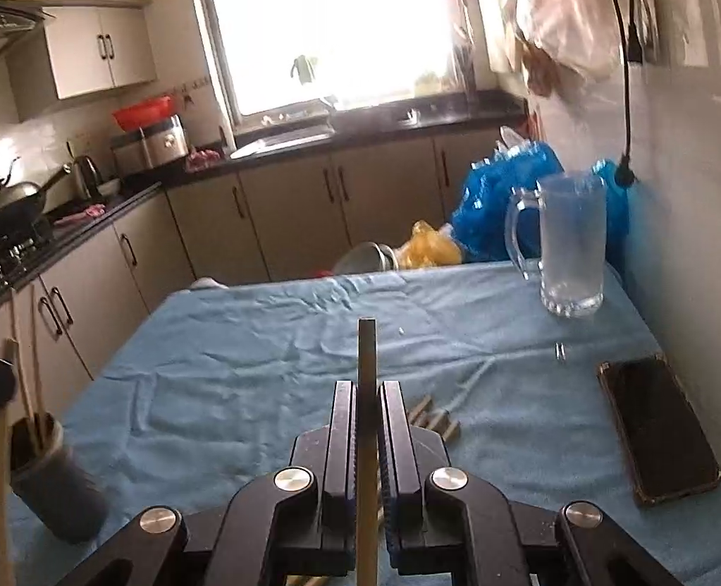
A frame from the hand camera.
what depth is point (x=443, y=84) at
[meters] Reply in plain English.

The distance from the camera to point (x=443, y=84) is 1.816 meters.

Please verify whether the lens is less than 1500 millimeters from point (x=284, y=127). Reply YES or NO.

NO

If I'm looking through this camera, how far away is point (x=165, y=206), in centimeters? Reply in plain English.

Point (x=165, y=206) has a depth from the camera of 163.7 centimeters.

